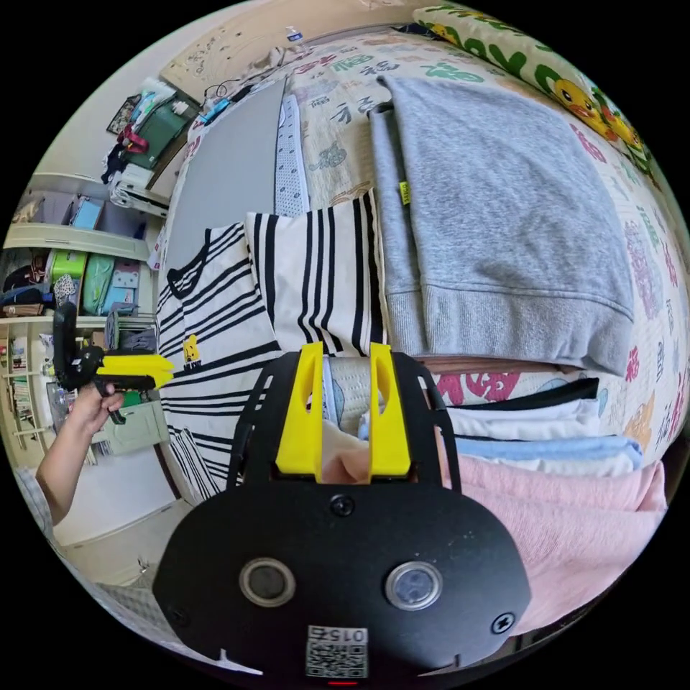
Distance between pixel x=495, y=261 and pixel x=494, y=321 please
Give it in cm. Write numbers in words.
nine centimetres
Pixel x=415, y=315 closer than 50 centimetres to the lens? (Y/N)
Y
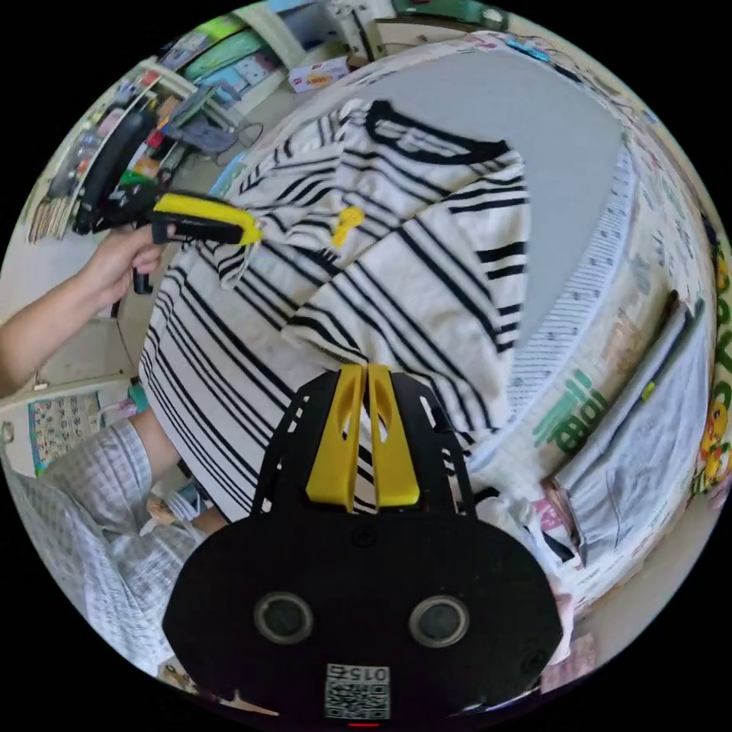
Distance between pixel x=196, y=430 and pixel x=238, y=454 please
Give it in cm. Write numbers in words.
eighteen centimetres
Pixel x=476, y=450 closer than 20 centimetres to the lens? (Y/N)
N
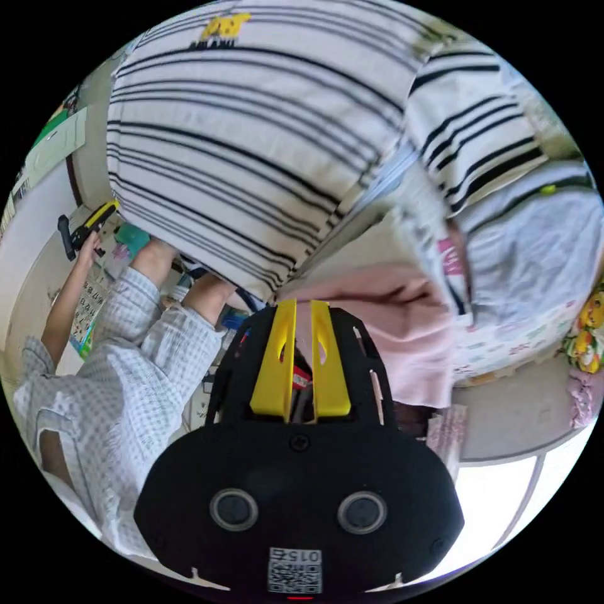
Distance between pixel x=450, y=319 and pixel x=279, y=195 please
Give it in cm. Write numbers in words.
forty-six centimetres
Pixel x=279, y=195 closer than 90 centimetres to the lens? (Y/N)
Y
